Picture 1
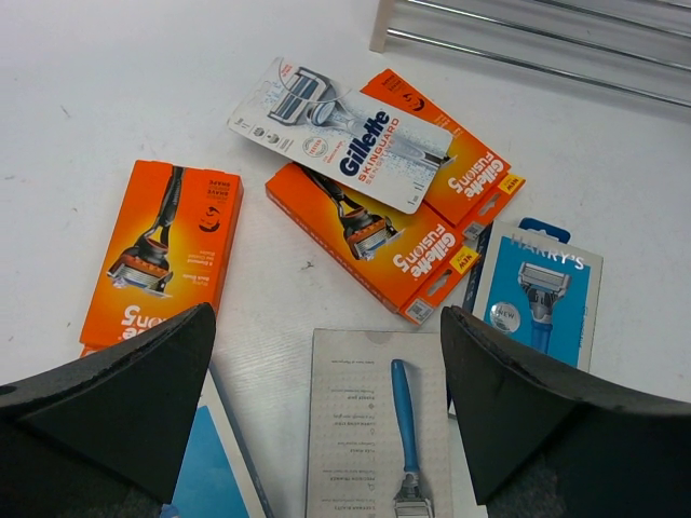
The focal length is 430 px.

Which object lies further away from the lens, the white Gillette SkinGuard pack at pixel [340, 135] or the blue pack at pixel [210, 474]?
The white Gillette SkinGuard pack
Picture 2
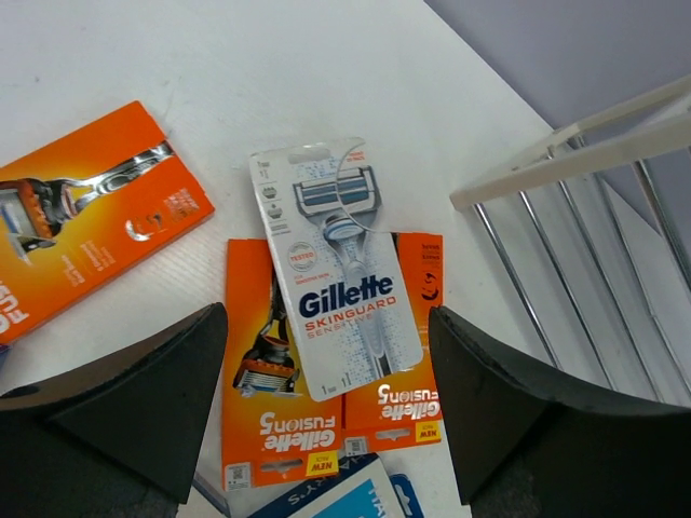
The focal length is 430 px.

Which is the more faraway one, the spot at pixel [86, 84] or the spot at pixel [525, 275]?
The spot at pixel [525, 275]
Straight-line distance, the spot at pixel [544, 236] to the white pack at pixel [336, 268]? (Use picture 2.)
Roughly 10.1 inches
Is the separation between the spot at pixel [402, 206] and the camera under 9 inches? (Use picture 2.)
Nope
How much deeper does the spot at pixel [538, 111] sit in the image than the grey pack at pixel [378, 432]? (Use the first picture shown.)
Roughly 6.7 inches
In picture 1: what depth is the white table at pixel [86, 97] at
Roughly 17.5 inches
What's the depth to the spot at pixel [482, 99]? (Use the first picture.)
Roughly 19.7 inches
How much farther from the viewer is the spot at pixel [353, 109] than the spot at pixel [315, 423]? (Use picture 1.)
Roughly 3.5 inches
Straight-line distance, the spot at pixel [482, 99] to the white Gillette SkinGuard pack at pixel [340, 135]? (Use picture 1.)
Roughly 8.0 inches
